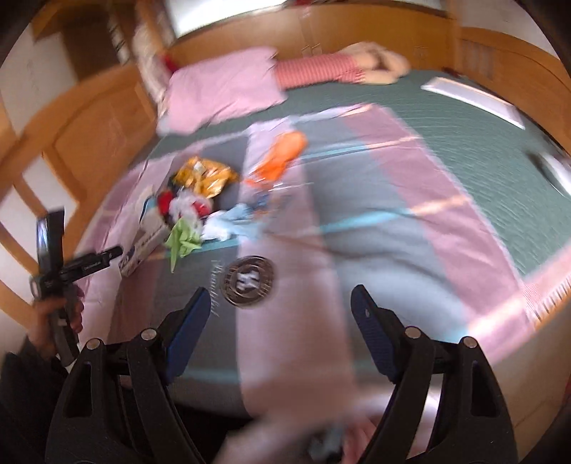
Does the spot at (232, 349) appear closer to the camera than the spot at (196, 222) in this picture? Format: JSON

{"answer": true}

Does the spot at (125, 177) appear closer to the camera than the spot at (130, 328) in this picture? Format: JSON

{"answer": false}

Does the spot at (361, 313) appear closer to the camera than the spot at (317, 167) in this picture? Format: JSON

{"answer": true}

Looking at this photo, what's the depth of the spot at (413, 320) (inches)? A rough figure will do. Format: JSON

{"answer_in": 8}

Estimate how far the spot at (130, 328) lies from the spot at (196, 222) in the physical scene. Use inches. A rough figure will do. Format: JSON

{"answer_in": 9}

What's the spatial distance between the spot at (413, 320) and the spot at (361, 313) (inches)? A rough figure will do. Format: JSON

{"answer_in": 7}

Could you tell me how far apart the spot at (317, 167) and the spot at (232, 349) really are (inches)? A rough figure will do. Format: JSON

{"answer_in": 14}

